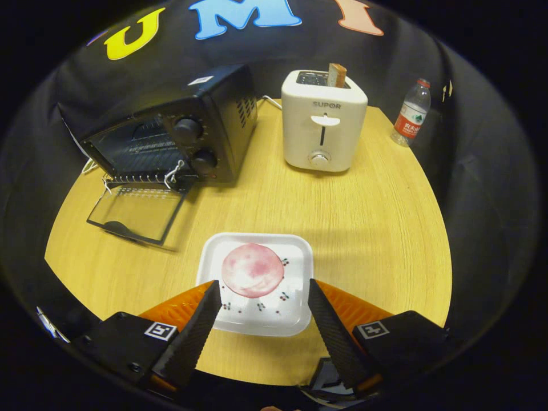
camera-to-light wood-grain table at (383,228) distance (centimetres) = 25.9
